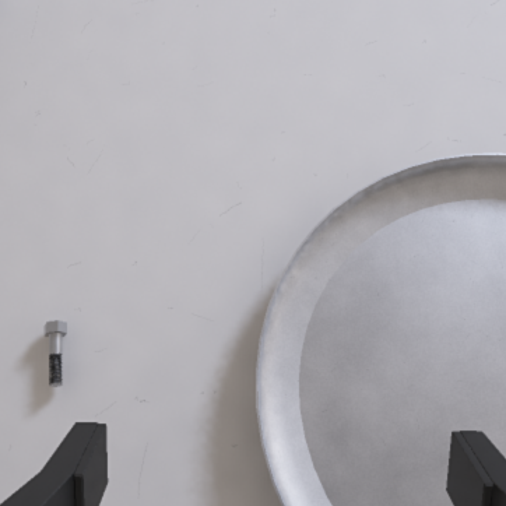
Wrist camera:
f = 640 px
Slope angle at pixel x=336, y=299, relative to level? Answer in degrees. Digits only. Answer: 0
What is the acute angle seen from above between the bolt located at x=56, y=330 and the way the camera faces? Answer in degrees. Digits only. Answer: 4
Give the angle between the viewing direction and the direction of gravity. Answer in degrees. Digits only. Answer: 23
